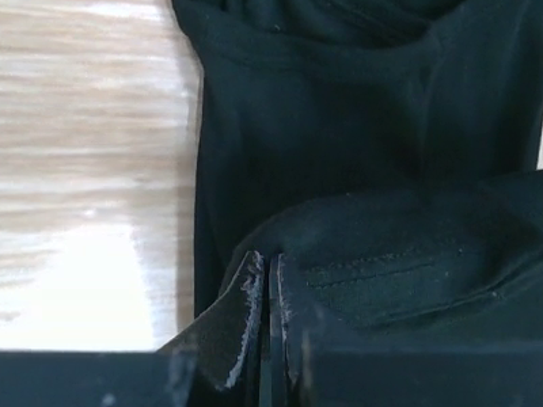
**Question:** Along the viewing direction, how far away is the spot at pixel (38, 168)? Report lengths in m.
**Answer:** 0.194 m.

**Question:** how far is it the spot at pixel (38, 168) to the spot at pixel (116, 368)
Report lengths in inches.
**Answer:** 7.0 in.

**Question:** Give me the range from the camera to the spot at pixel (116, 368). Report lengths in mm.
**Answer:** 33 mm.

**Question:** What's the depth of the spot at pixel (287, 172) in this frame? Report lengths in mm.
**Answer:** 226 mm.

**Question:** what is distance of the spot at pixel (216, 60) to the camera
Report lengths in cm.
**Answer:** 20.2 cm.

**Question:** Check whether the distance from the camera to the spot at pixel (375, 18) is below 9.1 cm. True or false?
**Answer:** False.

